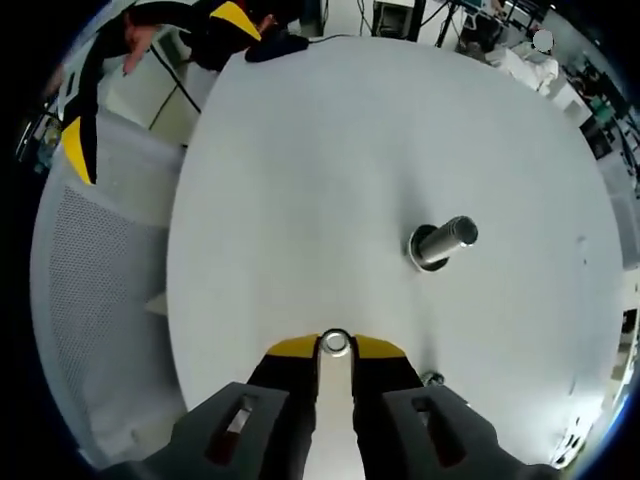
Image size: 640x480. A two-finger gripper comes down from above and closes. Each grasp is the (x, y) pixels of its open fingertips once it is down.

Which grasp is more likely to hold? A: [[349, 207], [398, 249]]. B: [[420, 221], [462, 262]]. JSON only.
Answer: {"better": "B", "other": "misses"}

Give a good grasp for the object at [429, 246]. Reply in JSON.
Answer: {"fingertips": [[425, 216], [452, 272]]}

